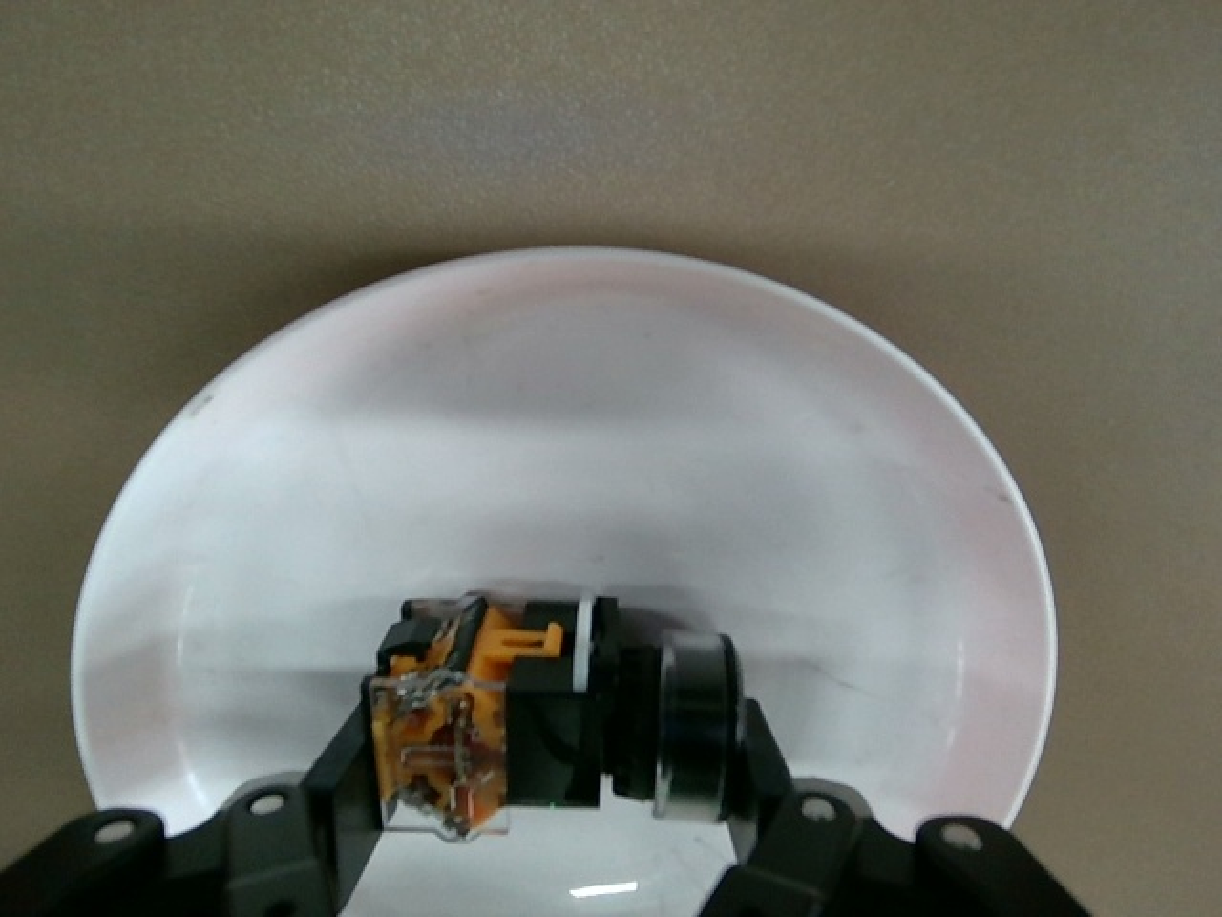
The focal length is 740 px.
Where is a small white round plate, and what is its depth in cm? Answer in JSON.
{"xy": [669, 434], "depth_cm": 13.8}
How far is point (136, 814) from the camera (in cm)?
10.6
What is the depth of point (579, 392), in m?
0.13
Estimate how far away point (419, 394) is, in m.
0.13
